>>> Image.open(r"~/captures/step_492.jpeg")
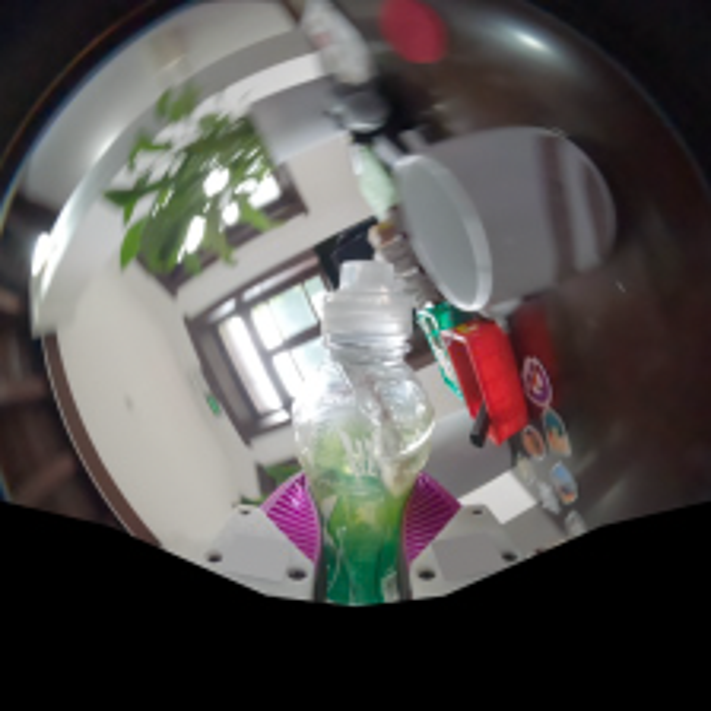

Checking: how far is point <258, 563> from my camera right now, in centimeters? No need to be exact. 6 cm
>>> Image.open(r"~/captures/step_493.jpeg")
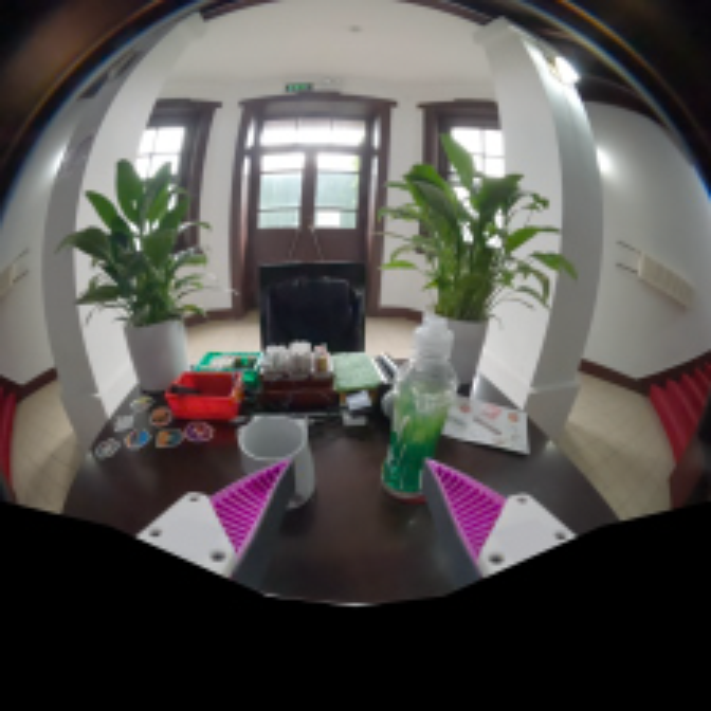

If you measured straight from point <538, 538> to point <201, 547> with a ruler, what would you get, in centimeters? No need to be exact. 11 cm
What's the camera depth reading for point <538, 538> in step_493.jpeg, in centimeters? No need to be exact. 6 cm
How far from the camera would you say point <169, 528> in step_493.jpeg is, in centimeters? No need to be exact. 6 cm
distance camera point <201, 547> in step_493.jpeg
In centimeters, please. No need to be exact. 6 cm
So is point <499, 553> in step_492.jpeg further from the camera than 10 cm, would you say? no
